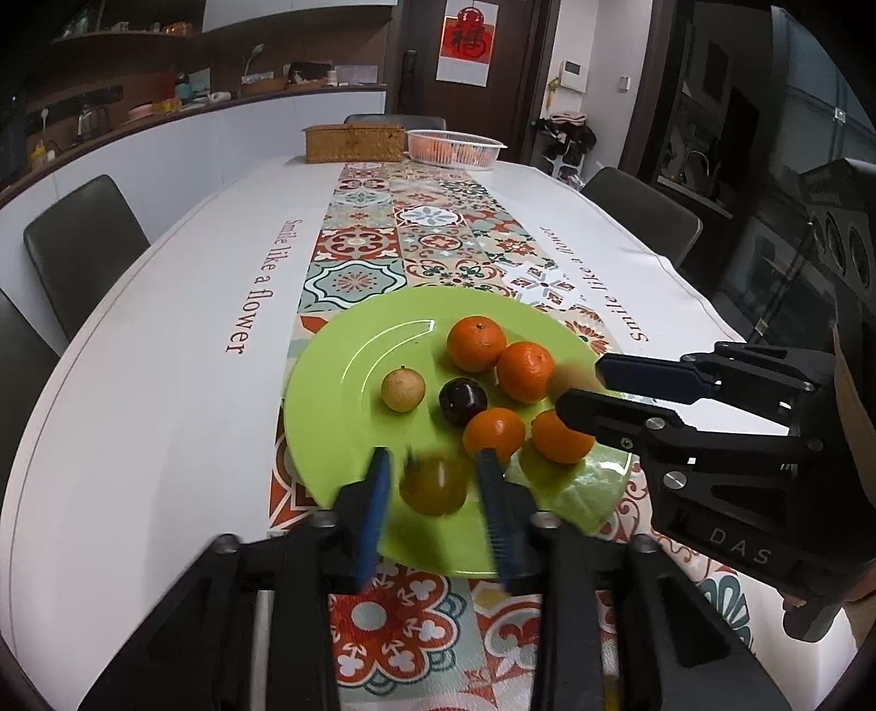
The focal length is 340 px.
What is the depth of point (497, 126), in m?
1.819
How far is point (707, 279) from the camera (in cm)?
109.5
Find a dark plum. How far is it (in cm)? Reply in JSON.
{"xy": [463, 402], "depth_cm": 19.1}
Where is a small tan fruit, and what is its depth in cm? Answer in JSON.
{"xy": [403, 390], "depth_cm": 19.0}
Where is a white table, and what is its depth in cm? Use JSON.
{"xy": [163, 356], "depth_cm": 21.8}
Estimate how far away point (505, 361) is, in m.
0.205
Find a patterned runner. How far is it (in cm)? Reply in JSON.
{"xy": [432, 218], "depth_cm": 45.1}
